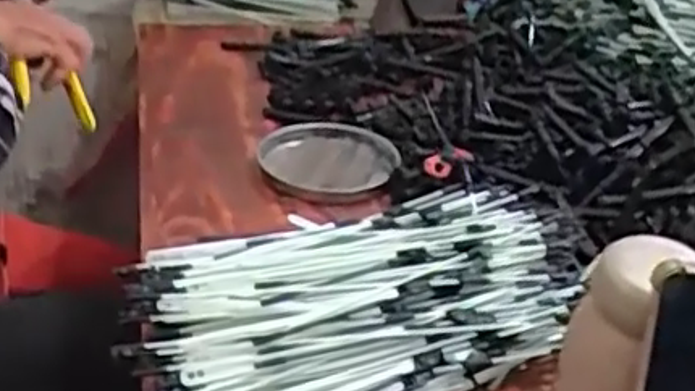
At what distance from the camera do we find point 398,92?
41.41 inches

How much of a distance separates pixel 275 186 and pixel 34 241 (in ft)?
1.279

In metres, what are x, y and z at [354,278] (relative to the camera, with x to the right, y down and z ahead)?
(0.005, 0.055, 0.613)

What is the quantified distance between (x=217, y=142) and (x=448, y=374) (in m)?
0.380

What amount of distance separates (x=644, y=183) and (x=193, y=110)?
0.423m

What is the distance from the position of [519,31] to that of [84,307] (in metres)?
0.715

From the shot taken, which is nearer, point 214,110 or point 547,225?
point 547,225

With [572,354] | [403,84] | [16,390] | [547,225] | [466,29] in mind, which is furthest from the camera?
[466,29]

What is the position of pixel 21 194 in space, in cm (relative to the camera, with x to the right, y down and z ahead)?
(-51.0, -0.1, 142.5)

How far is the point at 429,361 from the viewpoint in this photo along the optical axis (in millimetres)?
592

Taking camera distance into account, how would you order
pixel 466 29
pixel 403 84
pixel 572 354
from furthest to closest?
1. pixel 466 29
2. pixel 403 84
3. pixel 572 354

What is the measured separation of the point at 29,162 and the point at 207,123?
22.21 inches

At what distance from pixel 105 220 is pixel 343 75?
2.223ft

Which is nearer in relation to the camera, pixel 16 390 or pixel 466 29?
pixel 16 390

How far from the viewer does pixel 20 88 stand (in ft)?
2.392

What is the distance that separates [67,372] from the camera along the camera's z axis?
0.818 metres

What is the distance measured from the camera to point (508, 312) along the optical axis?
613 mm

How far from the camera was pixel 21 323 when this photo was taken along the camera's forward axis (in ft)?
2.773

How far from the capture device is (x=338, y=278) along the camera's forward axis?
0.613 metres

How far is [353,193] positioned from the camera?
822 millimetres

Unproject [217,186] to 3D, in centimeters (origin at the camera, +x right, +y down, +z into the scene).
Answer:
(-12.2, -0.8, 85.3)

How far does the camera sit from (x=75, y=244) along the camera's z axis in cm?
107.8

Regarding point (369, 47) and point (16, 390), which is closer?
point (16, 390)
